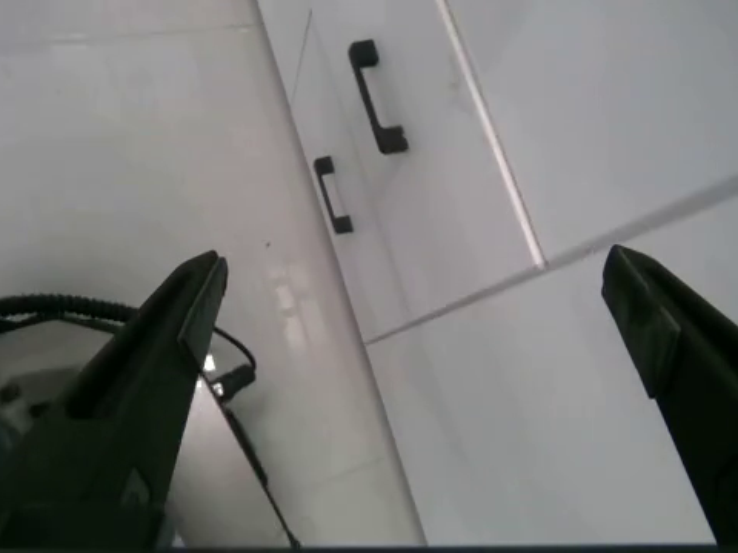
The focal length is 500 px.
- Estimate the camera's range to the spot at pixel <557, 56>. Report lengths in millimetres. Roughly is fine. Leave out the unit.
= 244
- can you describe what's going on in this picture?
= it's a tilted view of pale, flat cabinet-like panels with dark handles, next to a shiny light-coloured tiled floor. dark gripper fingers come in from the left and right edges. there's also a black ribbed cable and some thinner wiring at the lower left.
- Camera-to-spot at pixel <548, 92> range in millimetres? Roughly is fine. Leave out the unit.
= 256
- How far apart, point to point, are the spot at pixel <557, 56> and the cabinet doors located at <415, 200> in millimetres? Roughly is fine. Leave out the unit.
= 207
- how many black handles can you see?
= two handles
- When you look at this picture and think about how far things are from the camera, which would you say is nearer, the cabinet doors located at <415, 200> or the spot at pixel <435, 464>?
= cabinet doors located at <415, 200>
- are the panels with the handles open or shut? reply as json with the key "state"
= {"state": "shut"}
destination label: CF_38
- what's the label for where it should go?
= the destination label is CF_38.
